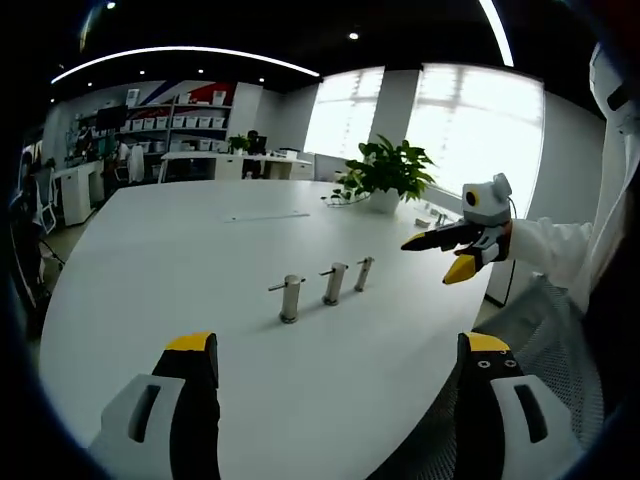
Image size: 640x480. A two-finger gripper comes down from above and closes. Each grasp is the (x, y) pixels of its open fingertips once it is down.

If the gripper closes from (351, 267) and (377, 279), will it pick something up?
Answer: Yes

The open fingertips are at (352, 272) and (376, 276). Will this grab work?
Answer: Yes

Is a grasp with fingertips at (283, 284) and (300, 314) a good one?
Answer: Yes

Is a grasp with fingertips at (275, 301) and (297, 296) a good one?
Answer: No

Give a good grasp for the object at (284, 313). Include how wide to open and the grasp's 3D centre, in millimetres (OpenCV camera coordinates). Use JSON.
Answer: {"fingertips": [[276, 295], [304, 301]], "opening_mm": 36, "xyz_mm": [-55, 69, 257]}

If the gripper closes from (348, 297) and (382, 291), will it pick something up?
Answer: No

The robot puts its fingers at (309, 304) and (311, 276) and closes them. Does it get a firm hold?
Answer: No

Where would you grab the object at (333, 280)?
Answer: [[315, 276], [353, 292]]

